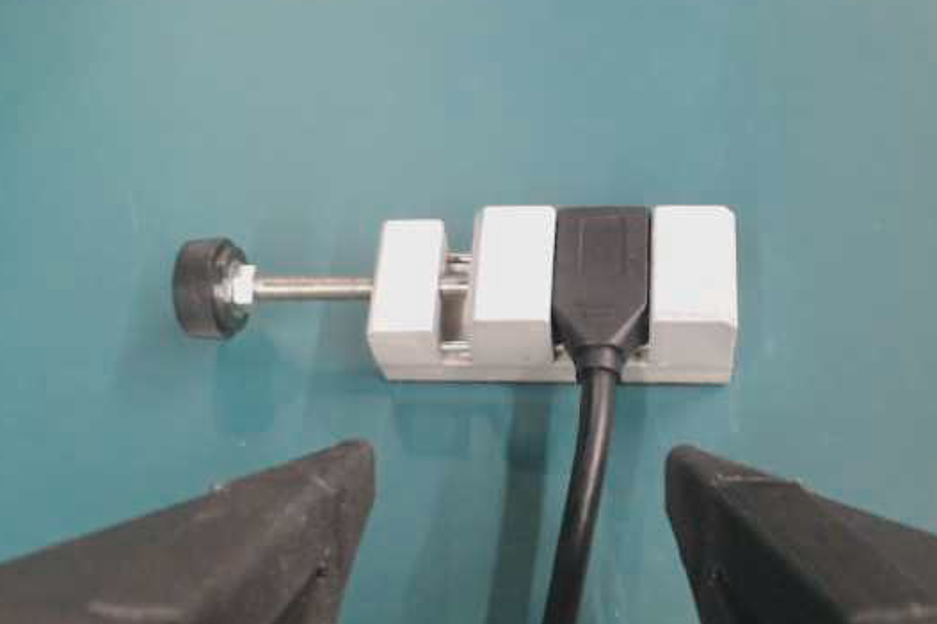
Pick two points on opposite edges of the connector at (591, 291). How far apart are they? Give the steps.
Physical span: about 1.5 cm
Edges: (553, 291), (648, 293)
Span in pixels = sqrt((648 - 553)^2 + (293 - 291)^2) = 95 px
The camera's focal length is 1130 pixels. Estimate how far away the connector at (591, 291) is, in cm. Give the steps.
Distance from the camera = focal length * physical span / span in pixels = 1130 * 1.5 / 95 = 17.8 cm
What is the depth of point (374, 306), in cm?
19.1
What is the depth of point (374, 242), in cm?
22.4
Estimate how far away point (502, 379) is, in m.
0.20
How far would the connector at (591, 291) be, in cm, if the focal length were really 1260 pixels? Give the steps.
Distance from the camera = focal length * physical span / span in pixels = 1260 * 1.5 / 95 = 19.9 cm
